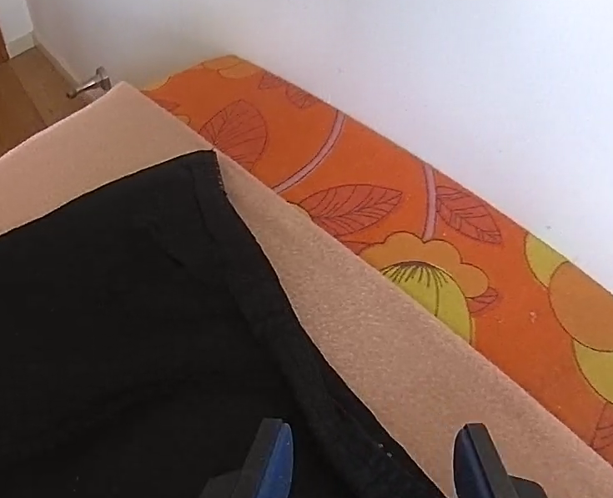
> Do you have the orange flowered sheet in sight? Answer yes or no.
yes
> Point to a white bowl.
not found
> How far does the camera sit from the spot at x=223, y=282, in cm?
24.3 cm
